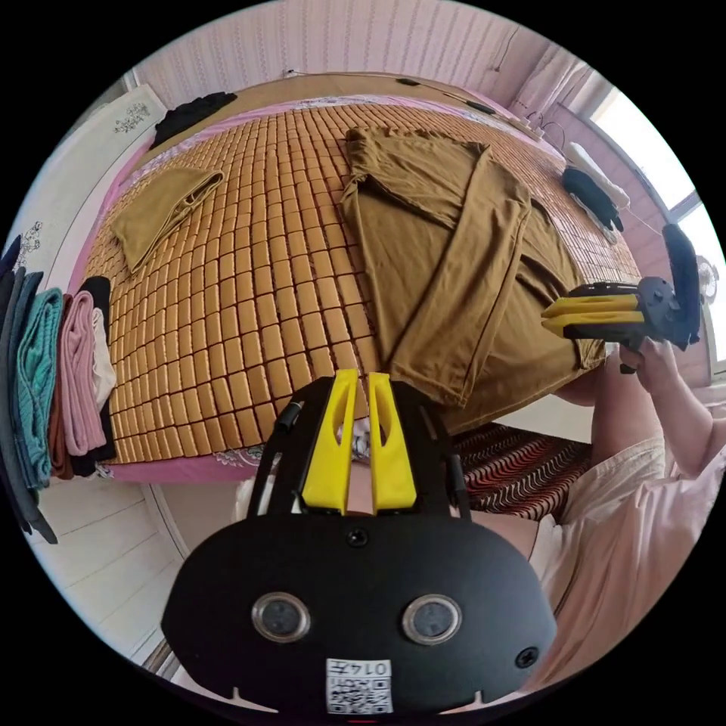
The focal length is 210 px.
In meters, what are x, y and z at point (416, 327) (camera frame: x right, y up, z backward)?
(0.056, 0.048, -0.236)

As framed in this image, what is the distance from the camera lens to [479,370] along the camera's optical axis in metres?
0.24

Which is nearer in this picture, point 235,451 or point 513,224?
point 235,451

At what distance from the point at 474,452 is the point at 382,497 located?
1.658ft

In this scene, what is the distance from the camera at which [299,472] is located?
6.6 cm

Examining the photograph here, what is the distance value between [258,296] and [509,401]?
35.9cm

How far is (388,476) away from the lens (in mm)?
67

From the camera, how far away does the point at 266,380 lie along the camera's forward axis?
8.53 inches

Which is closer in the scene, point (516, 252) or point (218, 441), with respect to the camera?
point (218, 441)

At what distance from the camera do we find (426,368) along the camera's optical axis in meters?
0.23

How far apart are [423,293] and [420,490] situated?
0.23 meters

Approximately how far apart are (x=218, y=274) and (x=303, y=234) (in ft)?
0.42

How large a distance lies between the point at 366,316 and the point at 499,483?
1.305ft

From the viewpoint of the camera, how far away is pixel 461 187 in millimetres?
284

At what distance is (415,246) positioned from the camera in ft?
0.83

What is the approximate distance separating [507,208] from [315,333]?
435mm

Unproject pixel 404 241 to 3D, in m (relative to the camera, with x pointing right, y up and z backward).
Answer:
(0.051, 0.170, -0.252)

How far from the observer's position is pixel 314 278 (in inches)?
9.34

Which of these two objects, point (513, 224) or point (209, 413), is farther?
point (513, 224)

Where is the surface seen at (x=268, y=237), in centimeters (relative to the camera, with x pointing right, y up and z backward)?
(-13.4, 17.8, -23.9)

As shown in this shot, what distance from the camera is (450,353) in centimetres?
23.6
